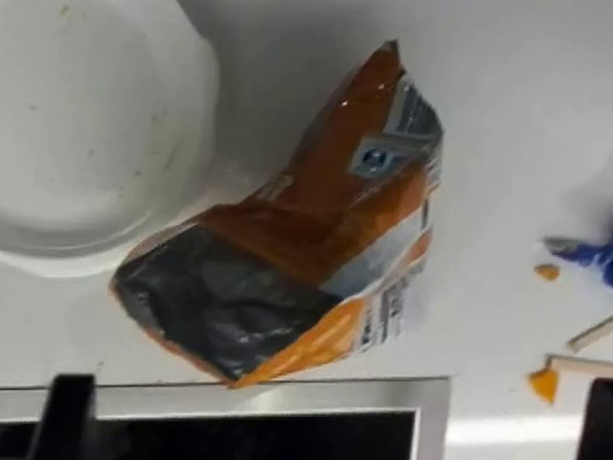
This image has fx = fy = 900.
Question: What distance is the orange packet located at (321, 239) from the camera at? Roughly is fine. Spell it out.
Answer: three hundred fourteen millimetres

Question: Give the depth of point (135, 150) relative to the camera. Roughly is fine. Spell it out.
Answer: four hundred eleven millimetres

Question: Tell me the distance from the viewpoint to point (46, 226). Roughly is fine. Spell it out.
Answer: four hundred five millimetres

